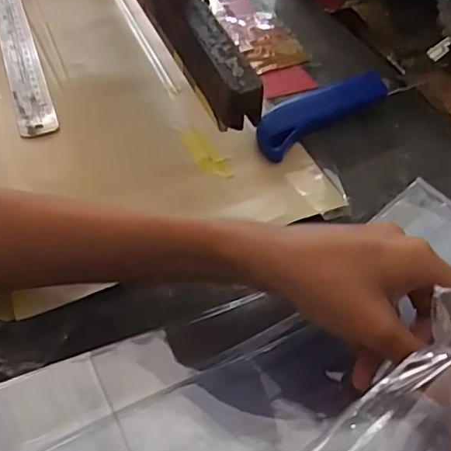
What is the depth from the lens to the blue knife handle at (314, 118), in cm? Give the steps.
Edge pixels: (258, 147), (379, 75)
Physical span parallel to the image plane: about 11.3 cm
Apparent span = sqrt((379 - 258)^2 + (147 - 75)^2) = 141 px
Focal length: about 540 px
Distance = focal length * physical span / apparent span = 540 * 11.3 / 141 = 43.3 cm
